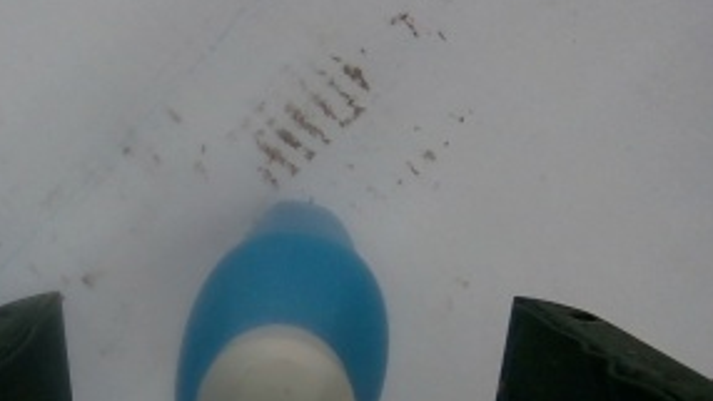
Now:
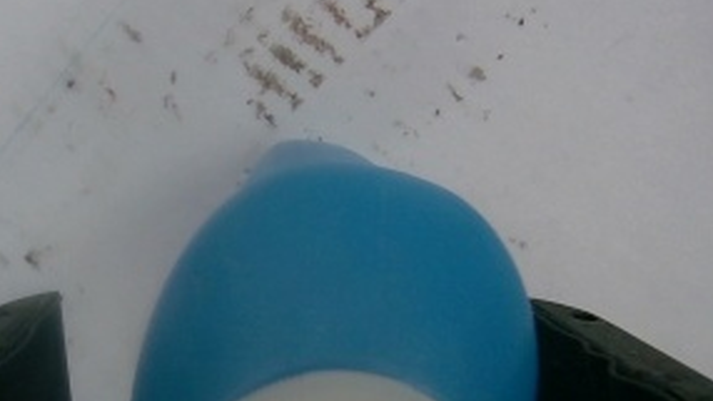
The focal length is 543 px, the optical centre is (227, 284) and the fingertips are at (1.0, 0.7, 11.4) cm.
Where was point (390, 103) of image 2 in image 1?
[364, 174]
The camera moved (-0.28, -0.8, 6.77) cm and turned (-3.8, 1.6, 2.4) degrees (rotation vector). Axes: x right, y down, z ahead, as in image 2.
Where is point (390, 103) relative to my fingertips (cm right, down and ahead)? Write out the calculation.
In image 1: (364, 174)
Lens distortion: small
With the camera's turn undone = (364, 174) rotated by (3.8, -1.6, -2.4) degrees = (345, 131)
Shift in x = 345 - 390 = -45 px
Pixels from centre = 345 - 227 = 118 px
Depth = (focal length × move right - pixels from centre × move ahead) / shift = (543 × (-0.28) - 118 × 6.77) / (-45) = (-152.04 - 798.86) / (-45) = -950.9 / (-45) = 21.1 cm
Right of the camera = (x - centre x) × depth / focal length = (390 - 227) × 21.1 / 543 = 6.3 cm
Down from the camera = (y - centre y) × depth / focal length = (103 - 284) × 21.1 / 543 = -7.0 cm
From the fingertips = (right, down, depth) - fingertips = (6.3, -7.0, 21.1) - (1.0, 0.7, 11.4) = (5.3, -7.7, 9.7) cm
Between the fingers? no
